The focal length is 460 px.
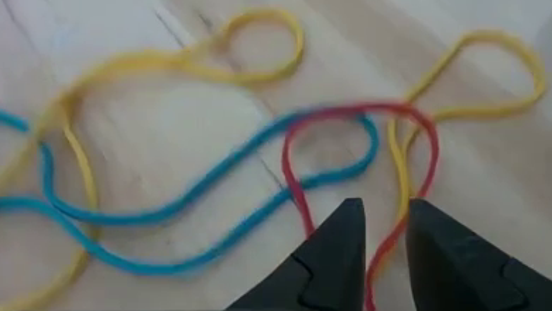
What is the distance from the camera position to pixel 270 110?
0.150 metres

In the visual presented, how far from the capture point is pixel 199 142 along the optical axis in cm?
14.4

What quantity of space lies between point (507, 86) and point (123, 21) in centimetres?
14.0

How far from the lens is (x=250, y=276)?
0.122 m

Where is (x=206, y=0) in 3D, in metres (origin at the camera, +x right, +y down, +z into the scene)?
(-0.026, -0.059, 0.178)

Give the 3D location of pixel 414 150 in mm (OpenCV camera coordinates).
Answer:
(44, -2, 140)

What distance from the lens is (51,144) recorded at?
14.5 centimetres

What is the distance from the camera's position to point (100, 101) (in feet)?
0.504

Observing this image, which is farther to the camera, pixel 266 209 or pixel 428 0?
pixel 428 0

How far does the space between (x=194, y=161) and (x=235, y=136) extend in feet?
0.048

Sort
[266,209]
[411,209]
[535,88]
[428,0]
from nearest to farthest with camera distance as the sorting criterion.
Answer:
[411,209] < [266,209] < [535,88] < [428,0]

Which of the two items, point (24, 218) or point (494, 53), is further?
point (494, 53)

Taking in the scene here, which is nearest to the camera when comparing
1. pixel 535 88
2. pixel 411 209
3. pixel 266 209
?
pixel 411 209

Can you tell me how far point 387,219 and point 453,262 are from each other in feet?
0.190

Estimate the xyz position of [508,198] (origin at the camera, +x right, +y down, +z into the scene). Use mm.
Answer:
(70, 13, 130)

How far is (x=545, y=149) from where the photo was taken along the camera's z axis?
0.138 metres

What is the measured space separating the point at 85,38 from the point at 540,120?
0.160 metres

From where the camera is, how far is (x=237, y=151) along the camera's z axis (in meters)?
0.141

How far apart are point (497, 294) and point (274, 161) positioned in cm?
8.8

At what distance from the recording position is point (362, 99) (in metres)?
0.151

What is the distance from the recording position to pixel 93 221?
12.9 centimetres

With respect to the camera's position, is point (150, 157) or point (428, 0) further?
point (428, 0)

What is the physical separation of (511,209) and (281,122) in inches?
2.97
